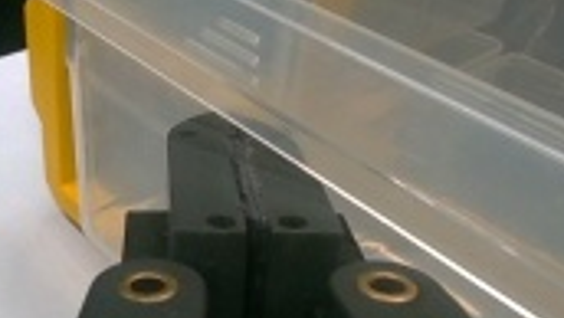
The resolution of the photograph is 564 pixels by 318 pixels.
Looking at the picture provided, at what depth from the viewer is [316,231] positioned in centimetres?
8.4

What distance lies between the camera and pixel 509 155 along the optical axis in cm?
8.5

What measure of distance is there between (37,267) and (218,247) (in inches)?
10.12

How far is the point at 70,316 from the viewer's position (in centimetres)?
29.4

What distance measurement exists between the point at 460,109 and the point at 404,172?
0.042 ft

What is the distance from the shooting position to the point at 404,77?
0.297 ft

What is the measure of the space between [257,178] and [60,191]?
25.1cm

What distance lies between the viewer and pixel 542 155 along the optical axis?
0.271 ft

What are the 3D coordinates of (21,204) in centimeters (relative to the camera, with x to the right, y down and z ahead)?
(-13.2, 2.3, 34.6)

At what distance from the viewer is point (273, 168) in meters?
0.10

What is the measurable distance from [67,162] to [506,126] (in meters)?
0.27

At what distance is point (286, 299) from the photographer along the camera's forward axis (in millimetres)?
84

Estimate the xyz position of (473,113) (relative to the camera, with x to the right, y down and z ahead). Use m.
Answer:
(0.021, -0.005, 0.086)

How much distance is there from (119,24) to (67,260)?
0.666 ft

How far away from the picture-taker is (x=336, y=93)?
0.323 feet

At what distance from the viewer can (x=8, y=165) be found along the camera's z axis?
371mm

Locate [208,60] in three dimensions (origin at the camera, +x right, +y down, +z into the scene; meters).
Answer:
(-0.013, -0.017, 0.122)
